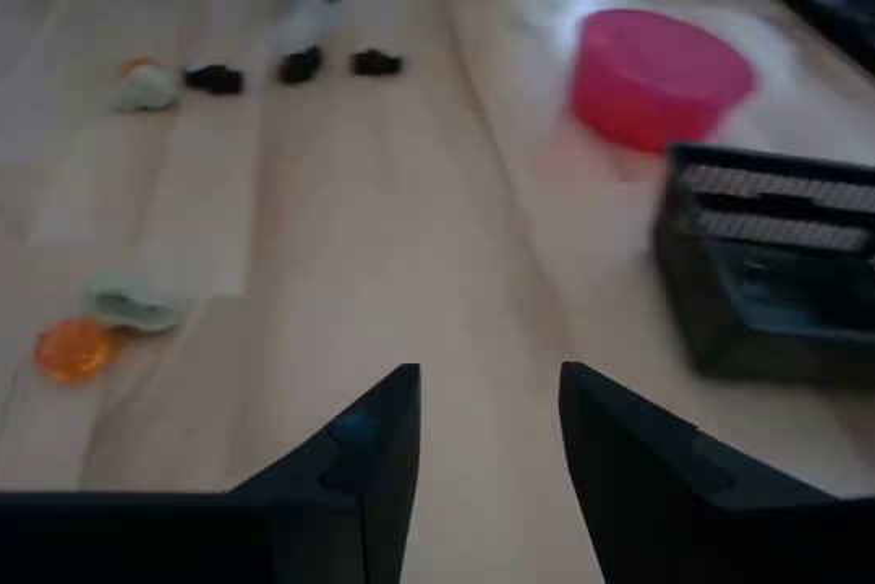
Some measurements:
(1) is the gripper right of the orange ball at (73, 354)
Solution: yes
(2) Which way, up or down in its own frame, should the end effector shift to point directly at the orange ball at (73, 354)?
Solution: down
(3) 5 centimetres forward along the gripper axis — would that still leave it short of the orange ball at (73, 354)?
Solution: yes
